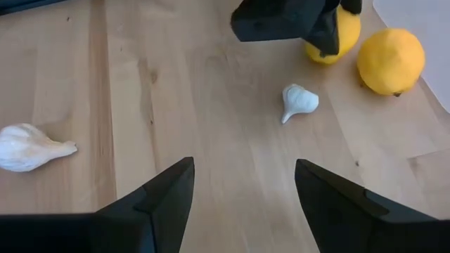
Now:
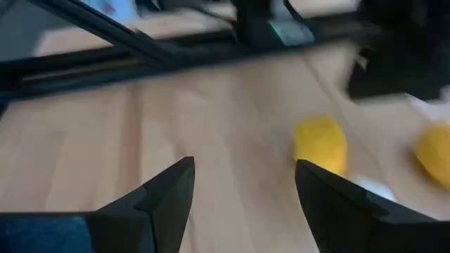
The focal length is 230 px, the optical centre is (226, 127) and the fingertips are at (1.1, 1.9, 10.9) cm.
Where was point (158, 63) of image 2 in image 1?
out of view
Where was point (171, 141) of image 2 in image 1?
[136, 56]
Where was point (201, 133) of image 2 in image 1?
[164, 48]
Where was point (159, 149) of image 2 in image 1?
[125, 64]
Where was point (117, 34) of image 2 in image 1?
out of view
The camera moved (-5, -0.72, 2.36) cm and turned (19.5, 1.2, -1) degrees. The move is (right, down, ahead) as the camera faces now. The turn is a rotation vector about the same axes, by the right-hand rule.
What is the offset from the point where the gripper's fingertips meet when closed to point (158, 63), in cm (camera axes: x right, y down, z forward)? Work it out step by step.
In image 1: out of view, so can't triangulate
Depth by eye ≈ 31.7 cm
Right of the camera ≈ -9.5 cm
Down from the camera ≈ -8.9 cm
Offset = (right, down, depth) - fingertips = (-9.5, -8.9, 31.7) - (1.1, 1.9, 10.9) = (-10.6, -10.8, 20.8) cm
Would the fingertips close on that exact spot? no
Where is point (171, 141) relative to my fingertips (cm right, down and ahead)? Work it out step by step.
In image 1: (136, 56)
Lens distortion: small
With the camera's turn undone = (136, 56) rotated by (-19.5, -1.2, 1) degrees = (135, 135)
Disparity in x = 135 - 171 = -36 px
Pixels from centre = 135 - 226 = -91 px
Depth = (focal length · move right - pixels from centre · move ahead) / disparity = (230 · (-5) - (-91) · 2.36) / (-36) = (-1150 - (-214.76)) / (-36) = -935.24 / (-36) = 26.0 cm
Right of the camera = (x - centre x) · depth / focal length = (171 - 226) · 26.0 / 230 = -6.2 cm
Down from the camera = (y - centre y) · depth / focal length = (141 - 127) · 26.0 / 230 = 1.6 cm
Offset = (right, down, depth) - fingertips = (-6.2, 1.6, 26.0) - (1.1, 1.9, 10.9) = (-7.3, -0.3, 15.1) cm
Would the fingertips close on that exact spot? no
